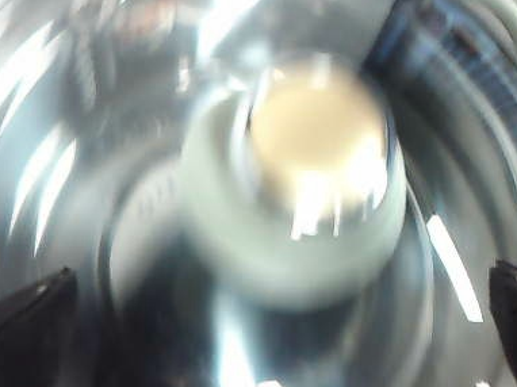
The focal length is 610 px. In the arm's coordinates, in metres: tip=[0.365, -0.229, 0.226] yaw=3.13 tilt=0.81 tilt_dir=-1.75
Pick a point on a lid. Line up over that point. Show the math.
Lid: pixel (218, 108)
Going straight down, the gripper lands at: (217, 382)
Gap right in the picture ≈ -0.015 m
Gap up in the picture ≈ 0.060 m
Picture right, in the arm's axes = (cos(yaw), sin(yaw)) = (cos(3.13), sin(3.13)) = (-1.000, 0.012)
Picture up, in the arm's axes = (-sin(yaw), cos(yaw)) = (-0.012, -1.000)
Move = gap right × picture right + gap up × picture up = -0.015 × (-1.000, 0.012) + 0.060 × (-0.012, -1.000) = (0.014, -0.060) m
Target = tip + move = (0.365, -0.229) + (0.014, -0.060) = (0.379, -0.289) m
Distance to move = √(0.014² + (-0.060)²) = 0.062 m
Lined up already (within 0.02 m)? 0.062 ≥ 0.02, so no
